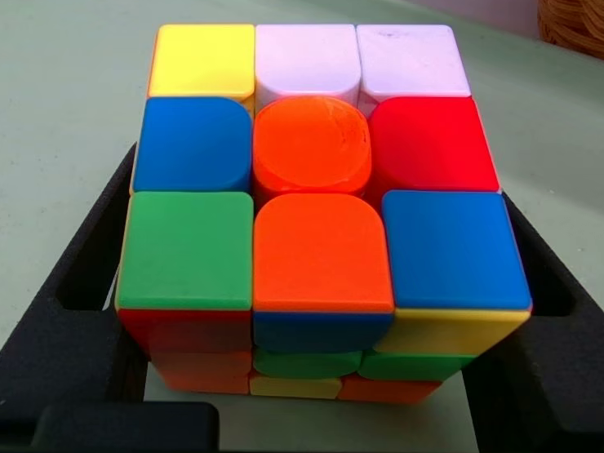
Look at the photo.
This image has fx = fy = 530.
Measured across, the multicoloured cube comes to 5.4 centimeters.
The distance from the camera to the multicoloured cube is 7.1 centimeters.
